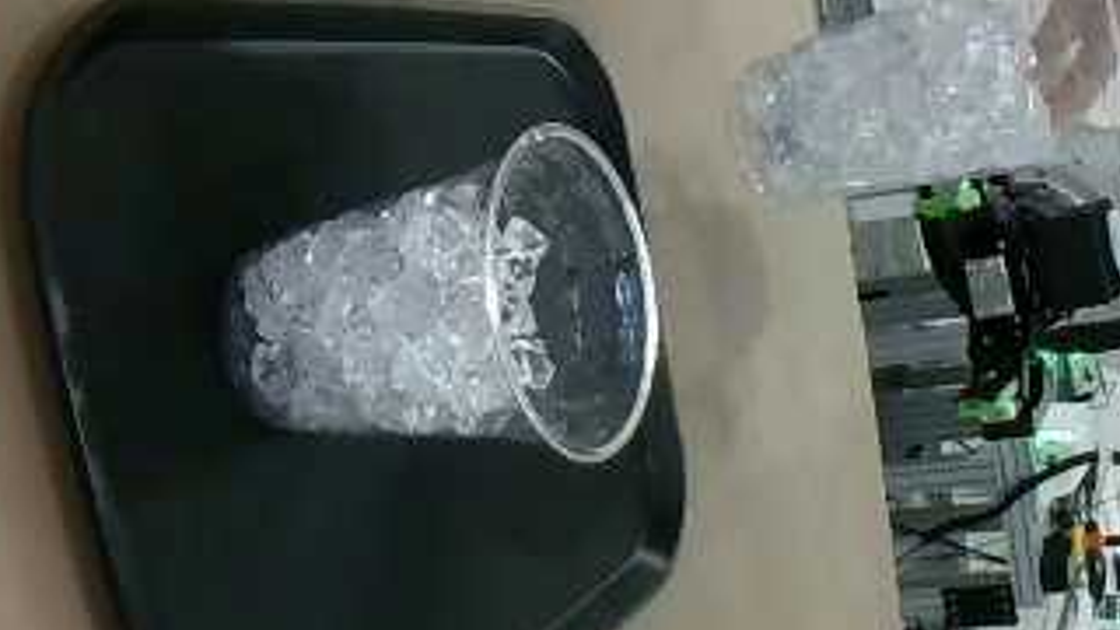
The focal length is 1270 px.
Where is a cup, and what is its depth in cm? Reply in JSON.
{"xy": [481, 302], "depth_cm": 32.0}
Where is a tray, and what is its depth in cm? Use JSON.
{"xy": [351, 607], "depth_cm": 40.2}
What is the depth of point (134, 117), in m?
0.326
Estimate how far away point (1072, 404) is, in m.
2.731
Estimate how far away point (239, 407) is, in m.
0.361
